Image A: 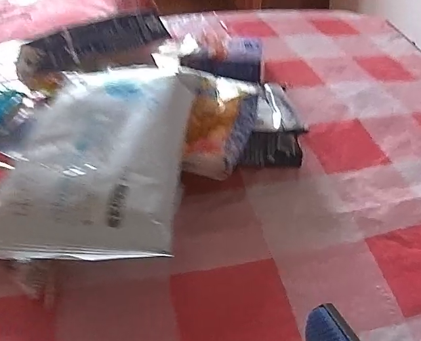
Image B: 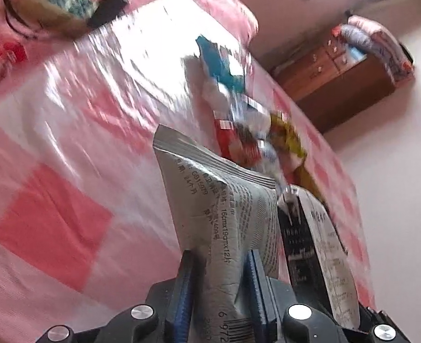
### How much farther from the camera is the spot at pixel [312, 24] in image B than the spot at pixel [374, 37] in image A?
1794mm

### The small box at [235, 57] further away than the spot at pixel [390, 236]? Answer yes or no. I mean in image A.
yes

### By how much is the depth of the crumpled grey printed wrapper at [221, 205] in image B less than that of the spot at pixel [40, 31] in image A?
590mm

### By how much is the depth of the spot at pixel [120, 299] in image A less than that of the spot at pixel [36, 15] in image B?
117mm

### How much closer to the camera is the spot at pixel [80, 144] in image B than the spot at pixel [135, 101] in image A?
40mm

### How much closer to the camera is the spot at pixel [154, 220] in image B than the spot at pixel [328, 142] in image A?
101mm

